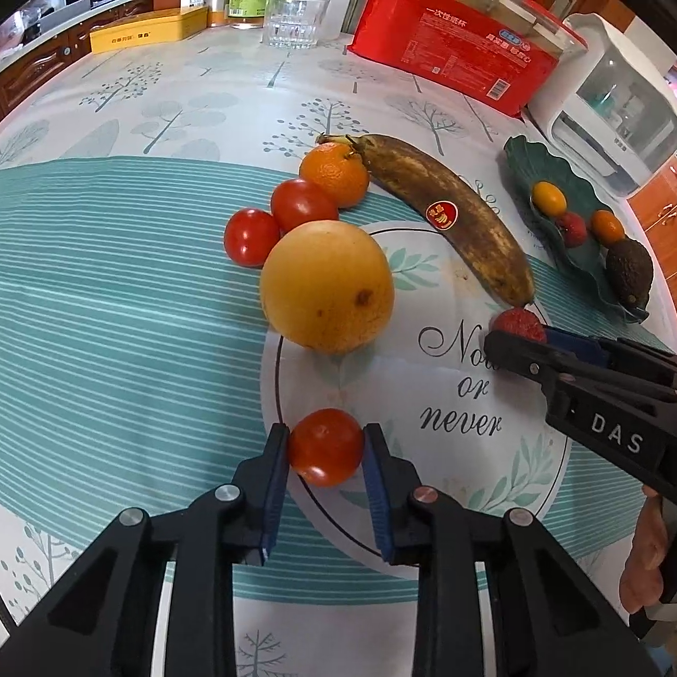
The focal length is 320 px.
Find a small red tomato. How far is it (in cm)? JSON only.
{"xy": [325, 454], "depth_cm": 10.6}
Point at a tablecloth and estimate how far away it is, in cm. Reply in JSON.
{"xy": [61, 323], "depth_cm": 12.2}
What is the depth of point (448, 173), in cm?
16.4
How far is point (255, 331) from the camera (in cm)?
14.2
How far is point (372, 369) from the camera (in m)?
0.148
